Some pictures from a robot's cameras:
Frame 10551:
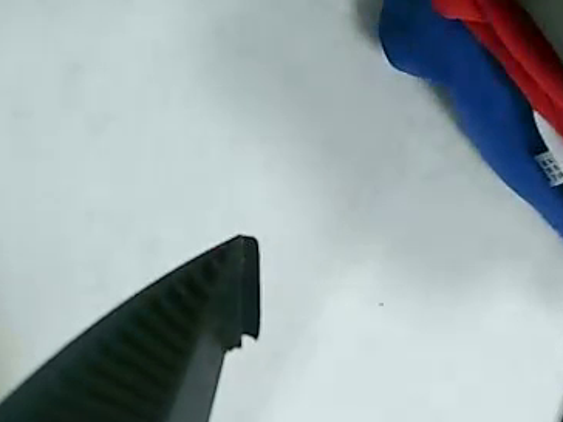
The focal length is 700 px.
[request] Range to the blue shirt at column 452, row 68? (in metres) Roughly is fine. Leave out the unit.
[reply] 0.23
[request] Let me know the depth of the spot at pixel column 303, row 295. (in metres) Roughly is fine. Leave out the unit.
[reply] 0.27
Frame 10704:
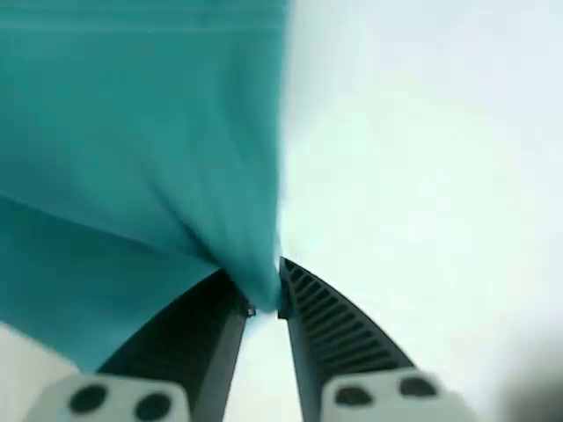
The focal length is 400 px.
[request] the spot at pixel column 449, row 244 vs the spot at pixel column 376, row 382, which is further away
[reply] spot at pixel column 449, row 244
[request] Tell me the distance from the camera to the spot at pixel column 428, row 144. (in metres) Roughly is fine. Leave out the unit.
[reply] 0.16
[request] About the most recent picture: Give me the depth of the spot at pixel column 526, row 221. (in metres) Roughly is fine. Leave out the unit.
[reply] 0.17
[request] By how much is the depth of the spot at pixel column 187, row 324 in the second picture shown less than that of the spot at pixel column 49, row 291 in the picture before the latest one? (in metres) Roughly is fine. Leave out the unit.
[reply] 0.15
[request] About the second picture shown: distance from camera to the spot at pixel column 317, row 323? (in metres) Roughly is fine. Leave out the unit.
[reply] 0.10
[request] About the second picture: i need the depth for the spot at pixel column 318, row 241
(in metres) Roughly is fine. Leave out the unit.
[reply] 0.17
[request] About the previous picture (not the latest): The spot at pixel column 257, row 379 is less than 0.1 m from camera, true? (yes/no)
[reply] No
